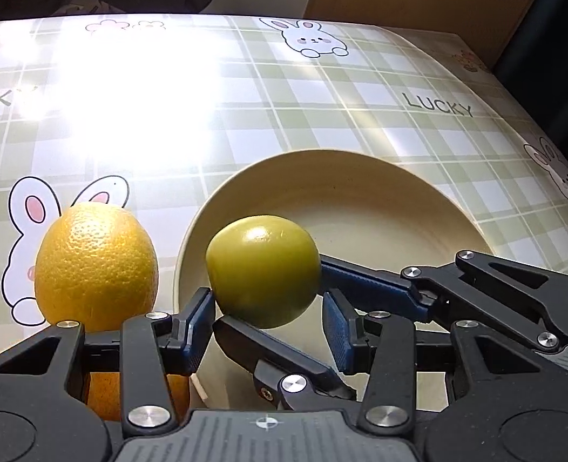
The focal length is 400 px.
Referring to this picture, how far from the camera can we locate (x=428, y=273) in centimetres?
14.9

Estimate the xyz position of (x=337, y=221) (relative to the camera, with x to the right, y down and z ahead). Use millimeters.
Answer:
(32, -5, 240)

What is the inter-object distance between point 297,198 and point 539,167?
0.963ft

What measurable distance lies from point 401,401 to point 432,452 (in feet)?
0.051

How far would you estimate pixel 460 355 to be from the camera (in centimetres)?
8.3

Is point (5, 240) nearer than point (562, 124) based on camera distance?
Yes

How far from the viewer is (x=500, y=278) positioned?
0.456ft

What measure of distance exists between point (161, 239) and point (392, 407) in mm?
167

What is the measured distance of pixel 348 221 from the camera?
0.796 feet

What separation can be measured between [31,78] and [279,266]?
250 mm

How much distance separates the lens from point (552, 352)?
0.343ft

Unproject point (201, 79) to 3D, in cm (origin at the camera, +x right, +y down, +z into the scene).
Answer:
(-6.3, -11.6, 29.0)

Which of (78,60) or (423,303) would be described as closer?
(423,303)

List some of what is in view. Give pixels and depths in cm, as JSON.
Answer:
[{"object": "yellow-orange citrus", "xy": [97, 269], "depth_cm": 13.6}, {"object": "green checked tablecloth", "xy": [330, 96], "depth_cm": 31.9}, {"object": "green citrus fruit", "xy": [262, 269], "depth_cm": 13.5}, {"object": "cream plate", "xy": [330, 166], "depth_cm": 24.0}]

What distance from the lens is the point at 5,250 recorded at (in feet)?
0.572

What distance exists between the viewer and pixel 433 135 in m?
0.329

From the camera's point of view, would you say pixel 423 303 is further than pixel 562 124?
No

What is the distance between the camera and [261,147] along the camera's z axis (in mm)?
265
